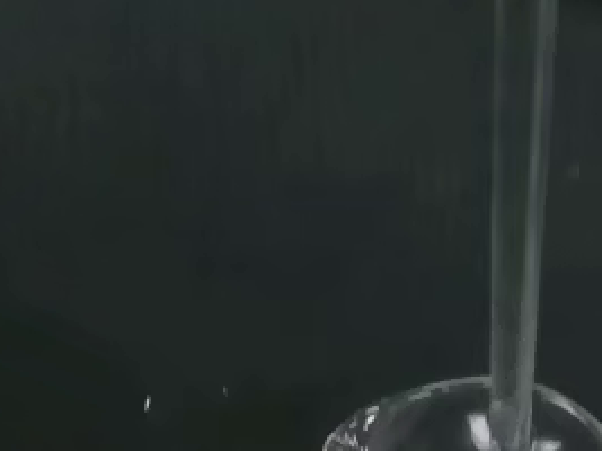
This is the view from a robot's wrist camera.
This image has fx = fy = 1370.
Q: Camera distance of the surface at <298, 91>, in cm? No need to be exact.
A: 53 cm
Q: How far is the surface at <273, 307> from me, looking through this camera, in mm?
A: 461 mm
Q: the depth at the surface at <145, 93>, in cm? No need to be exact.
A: 53 cm
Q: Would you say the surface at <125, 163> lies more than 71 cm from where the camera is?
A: nope
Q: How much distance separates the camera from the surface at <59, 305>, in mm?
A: 469 mm
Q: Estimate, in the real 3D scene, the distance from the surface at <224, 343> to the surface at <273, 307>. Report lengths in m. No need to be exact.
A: 0.02 m
